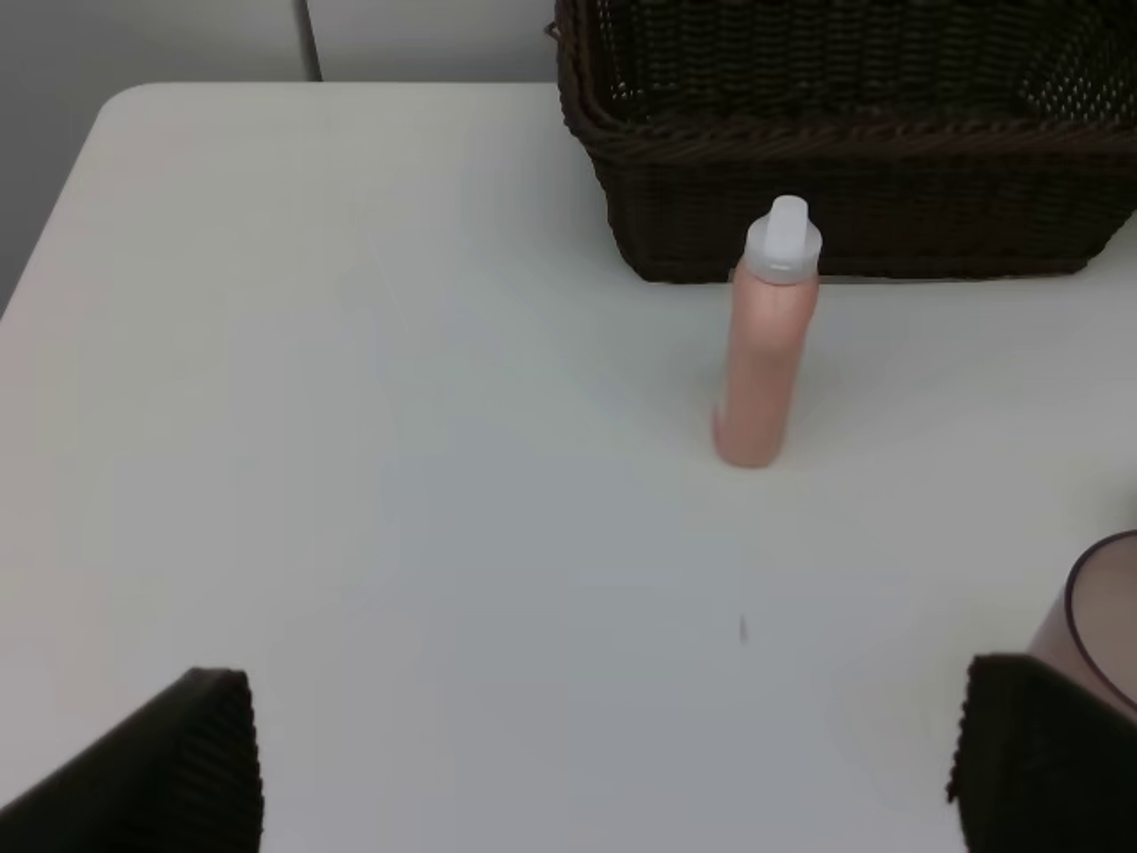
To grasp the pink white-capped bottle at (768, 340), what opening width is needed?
0.028 m
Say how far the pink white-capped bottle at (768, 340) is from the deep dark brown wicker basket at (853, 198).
0.121 m
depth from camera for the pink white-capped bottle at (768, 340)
0.408 m
